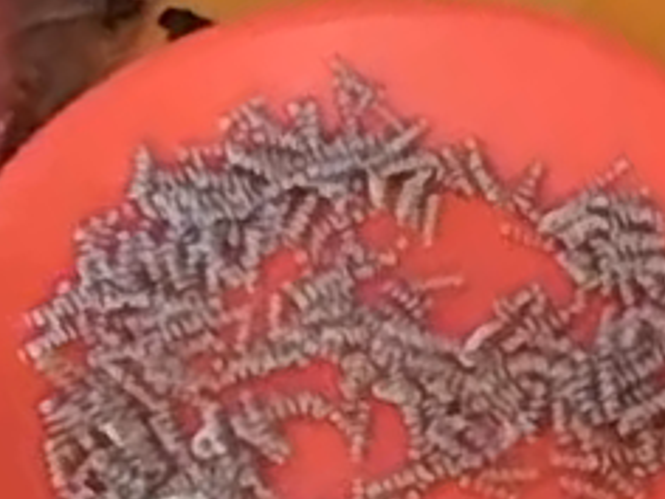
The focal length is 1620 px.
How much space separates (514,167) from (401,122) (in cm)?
3.1

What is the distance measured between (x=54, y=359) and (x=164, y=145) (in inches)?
2.44

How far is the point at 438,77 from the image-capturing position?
41.6 centimetres

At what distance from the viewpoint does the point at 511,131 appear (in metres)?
0.411

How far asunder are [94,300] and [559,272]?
11.0cm

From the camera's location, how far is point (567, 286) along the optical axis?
0.390 metres

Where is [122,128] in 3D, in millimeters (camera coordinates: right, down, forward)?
(-50, -30, 408)

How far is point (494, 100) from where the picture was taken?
41.1cm

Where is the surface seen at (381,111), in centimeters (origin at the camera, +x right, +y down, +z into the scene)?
(1.3, -3.5, 41.6)

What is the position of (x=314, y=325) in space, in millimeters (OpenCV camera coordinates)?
(-4, 18, 385)

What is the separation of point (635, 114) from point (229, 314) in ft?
0.359

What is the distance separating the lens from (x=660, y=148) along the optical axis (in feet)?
1.272

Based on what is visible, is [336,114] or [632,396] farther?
[336,114]

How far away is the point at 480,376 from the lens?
1.222 feet

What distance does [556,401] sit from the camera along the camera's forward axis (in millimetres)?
368

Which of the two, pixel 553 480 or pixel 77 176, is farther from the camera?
pixel 77 176

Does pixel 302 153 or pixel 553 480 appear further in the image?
pixel 302 153

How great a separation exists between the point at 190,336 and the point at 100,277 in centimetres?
2.6

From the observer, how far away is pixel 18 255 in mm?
392

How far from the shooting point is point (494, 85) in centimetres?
41.0

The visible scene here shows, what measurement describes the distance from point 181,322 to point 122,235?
0.027 meters
